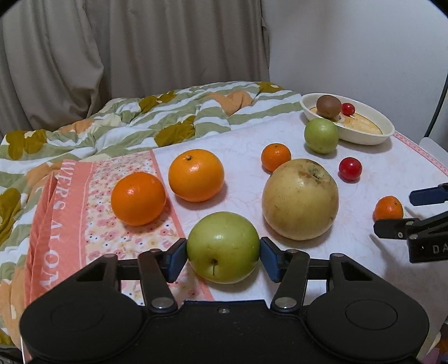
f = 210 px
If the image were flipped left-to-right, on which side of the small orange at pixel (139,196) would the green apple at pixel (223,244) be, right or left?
Left.
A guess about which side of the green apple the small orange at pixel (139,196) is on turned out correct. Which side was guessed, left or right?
Left.
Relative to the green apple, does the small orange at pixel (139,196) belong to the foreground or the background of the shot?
The background.
